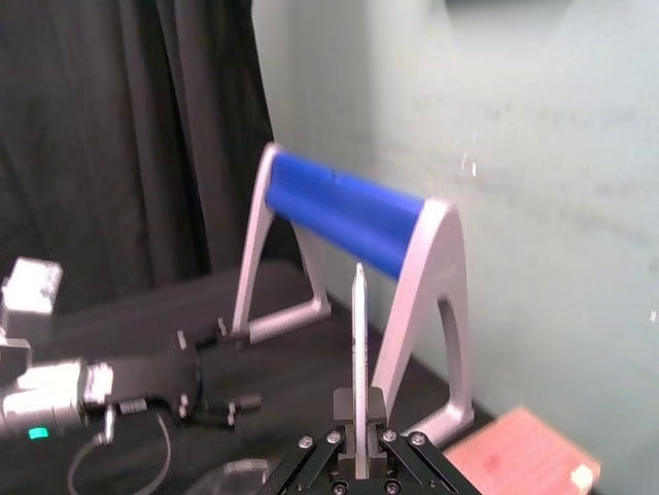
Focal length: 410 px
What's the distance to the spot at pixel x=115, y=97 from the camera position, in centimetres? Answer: about 93.3 centimetres
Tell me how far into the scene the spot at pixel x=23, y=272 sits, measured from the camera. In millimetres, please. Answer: about 257 millimetres
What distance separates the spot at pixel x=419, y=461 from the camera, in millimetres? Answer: about 135 millimetres
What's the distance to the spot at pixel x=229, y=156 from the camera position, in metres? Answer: about 0.909 metres
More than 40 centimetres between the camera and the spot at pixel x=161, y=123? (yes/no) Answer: yes
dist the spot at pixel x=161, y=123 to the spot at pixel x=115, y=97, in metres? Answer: about 0.131 metres
